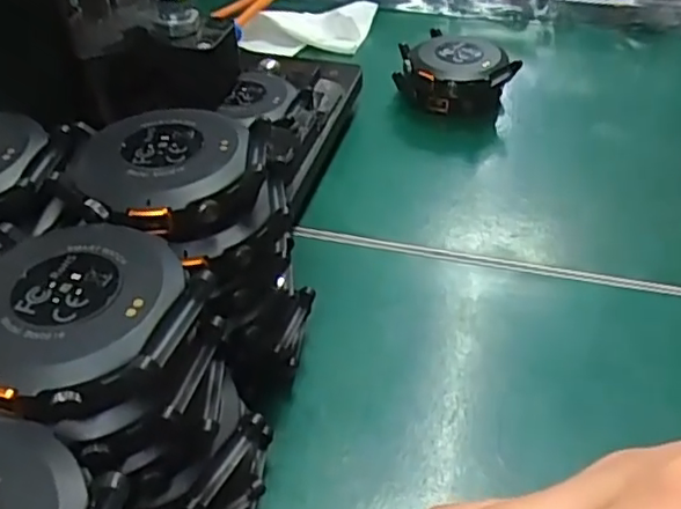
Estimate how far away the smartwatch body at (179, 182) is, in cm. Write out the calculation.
Endpoints: (65, 172), (264, 172)
Physical span ≈ 5.2 cm
Apparent span = 264 − 65 = 199 px
Focal length ≈ 700 px
Distance from the camera = focal length × physical span / apparent span = 700 × 5.2 / 199 = 18.3 cm
